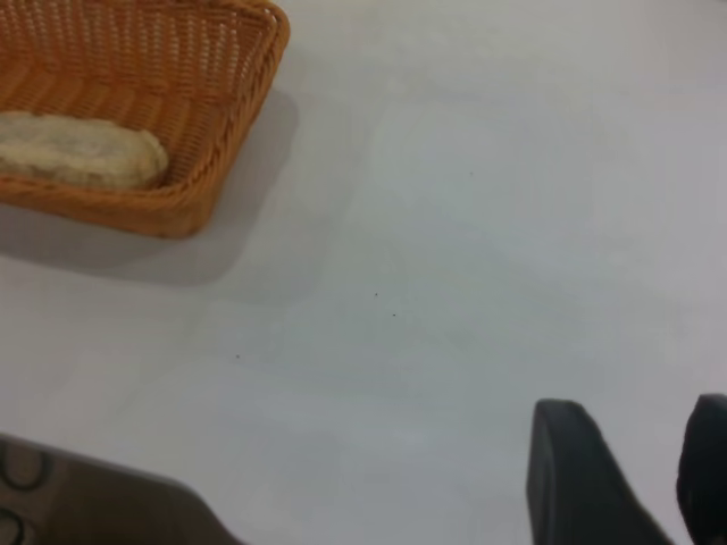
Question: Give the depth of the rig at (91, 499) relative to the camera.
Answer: roughly 17.3 inches

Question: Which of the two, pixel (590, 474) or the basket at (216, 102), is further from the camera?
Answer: the basket at (216, 102)

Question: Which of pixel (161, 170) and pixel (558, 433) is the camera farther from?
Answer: pixel (161, 170)

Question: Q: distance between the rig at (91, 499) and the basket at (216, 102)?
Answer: roughly 12.1 inches

